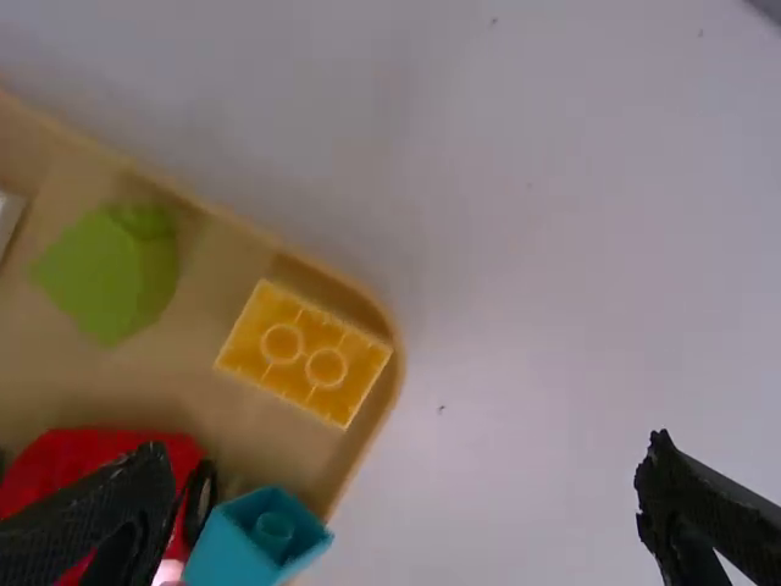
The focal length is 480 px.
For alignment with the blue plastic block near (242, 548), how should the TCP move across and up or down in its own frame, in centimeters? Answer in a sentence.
To line the gripper up with the blue plastic block near (242, 548) in its own frame, it should move 5.1 cm left and 6.6 cm down.
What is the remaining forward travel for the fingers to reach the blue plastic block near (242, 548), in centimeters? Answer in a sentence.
Ignoring sideways offset, the blue plastic block near (242, 548) is ahead of the fingertips along the approach axis by 3.1 cm.
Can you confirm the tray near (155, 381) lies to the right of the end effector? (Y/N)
N
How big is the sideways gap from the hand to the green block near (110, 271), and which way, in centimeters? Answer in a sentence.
The TCP must translate sideways to align with the green block near (110, 271), by 8.4 cm left.
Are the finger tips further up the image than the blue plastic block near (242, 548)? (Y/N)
Y.
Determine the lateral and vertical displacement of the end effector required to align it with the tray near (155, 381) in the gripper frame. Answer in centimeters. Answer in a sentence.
Aligning the claw with the tray near (155, 381) in the end effector's frame takes 9.1 cm left and 3.1 cm down.
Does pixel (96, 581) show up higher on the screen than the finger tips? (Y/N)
N.
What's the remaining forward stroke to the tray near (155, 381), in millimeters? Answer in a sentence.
The forward distance from the fingertips along the tool axis to the tray near (155, 381) is 73 mm.
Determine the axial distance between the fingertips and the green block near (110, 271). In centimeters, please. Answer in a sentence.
In the pointing direction, the distance still to close between the jaws and the green block near (110, 271) is 5.6 cm.
